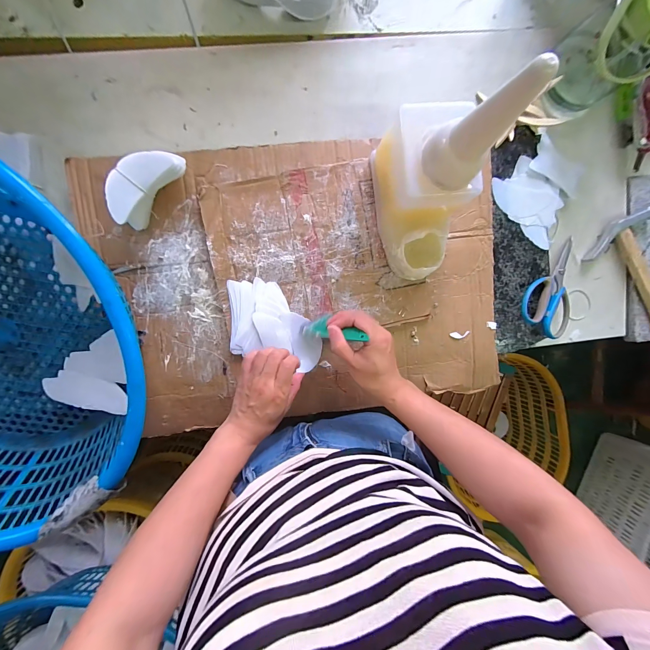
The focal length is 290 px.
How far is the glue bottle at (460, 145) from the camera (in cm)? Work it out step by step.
Edge pixels: (546, 52), (407, 280)
Physical size ≈ 32.7 cm
Apparent size = √((546 − 407)² + (280 − 52)²) = 267 px
Depth = focal length × physical size ÷ apparent size = 290 × 32.7 ÷ 267 = 35.5 cm
